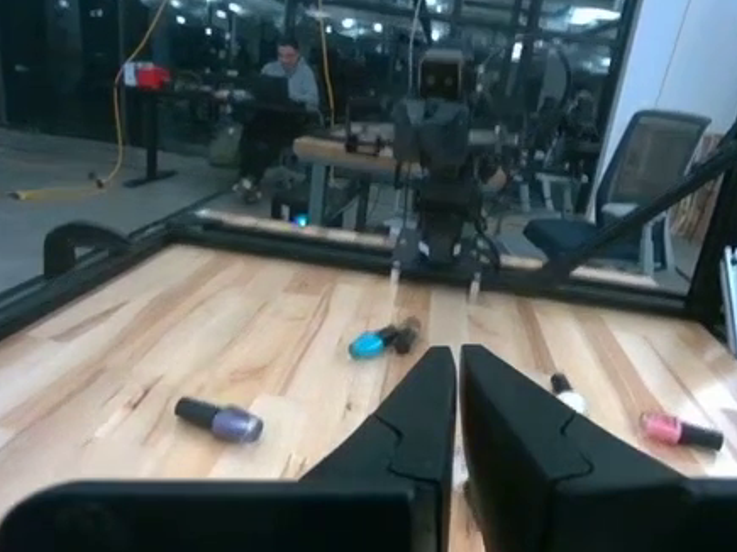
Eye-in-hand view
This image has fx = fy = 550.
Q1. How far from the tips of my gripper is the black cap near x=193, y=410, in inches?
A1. 12.9 inches

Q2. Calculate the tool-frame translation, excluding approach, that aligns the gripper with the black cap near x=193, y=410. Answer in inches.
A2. left 6.4 inches and down 6.6 inches

